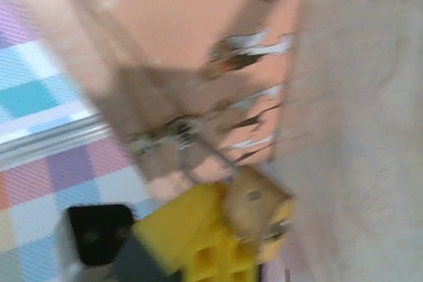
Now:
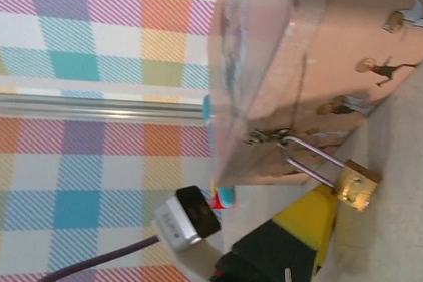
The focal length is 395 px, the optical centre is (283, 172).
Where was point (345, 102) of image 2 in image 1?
[235, 49]
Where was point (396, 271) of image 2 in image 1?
[401, 281]
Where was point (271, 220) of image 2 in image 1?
moved
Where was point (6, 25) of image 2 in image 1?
out of view
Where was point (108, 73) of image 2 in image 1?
[64, 95]
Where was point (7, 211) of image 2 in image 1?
[24, 269]
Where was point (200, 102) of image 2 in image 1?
hidden
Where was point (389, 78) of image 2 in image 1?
out of view
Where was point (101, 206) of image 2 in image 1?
hidden
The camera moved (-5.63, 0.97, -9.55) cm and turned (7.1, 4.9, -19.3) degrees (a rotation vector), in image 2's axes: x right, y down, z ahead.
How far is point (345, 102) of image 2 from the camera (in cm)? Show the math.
Same point in image 1: (235, 49)
Lens distortion: small
Without the rotation = (235, 49) rotated by (-7.1, -4.9, 19.3) degrees = (238, 85)
Shift in x = 238 − 345 = -107 px
Pixels from centre = 238 − 283 = -45 px
Depth = (focal length × move right − pixels from centre × move ahead) ÷ shift = (395 × (-5.63) − (-45) × (-9.55)) ÷ (-107) = (-2223.85 − 429.75) ÷ (-107) = -2653.6 ÷ (-107) = 24.8 cm
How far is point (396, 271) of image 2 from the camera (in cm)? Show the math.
Same point in image 1: (401, 281)
Lens distortion: small
Without the rotation = (401, 281) rotated by (-7.1, -4.9, 19.3) degrees = (319, 361)
Shift in y = 361 − 271 = 90 px
Pixels from centre = 361 − 172 = 189 px
Depth = (focal length × move down − pixels from centre × move ahead) ÷ shift = (395 × 0.97 − 189 × (-9.55)) ÷ 90 = (383.15 − (-1804.95)) ÷ 90 = 2188.1 ÷ 90 = 24.3 cm
